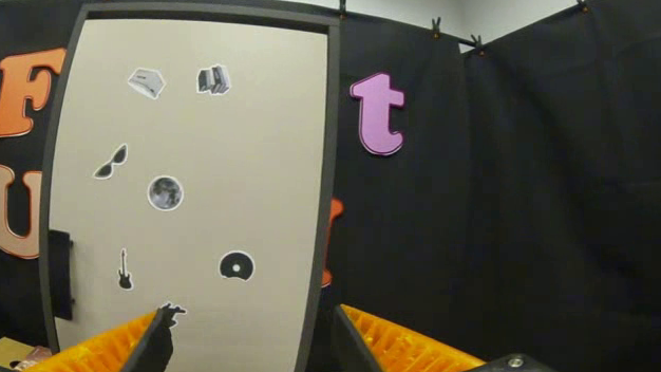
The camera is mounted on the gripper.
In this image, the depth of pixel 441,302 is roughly 1.005 metres.
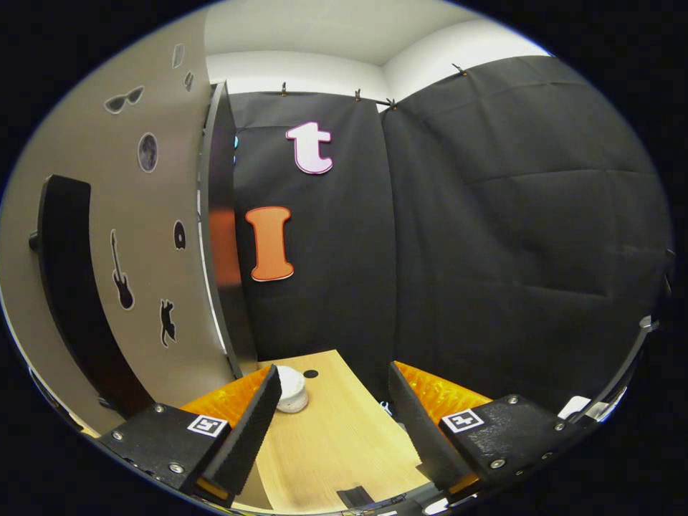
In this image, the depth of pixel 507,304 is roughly 0.281 metres.
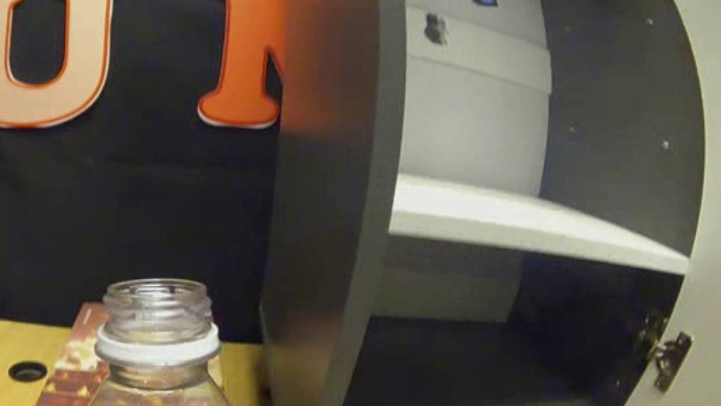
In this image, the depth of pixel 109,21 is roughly 0.545 metres.
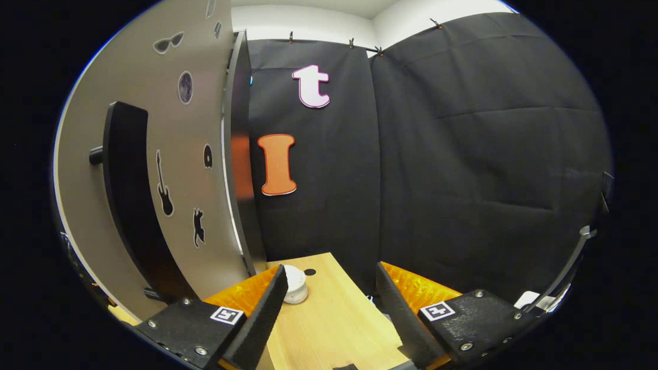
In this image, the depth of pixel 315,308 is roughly 0.249 metres.
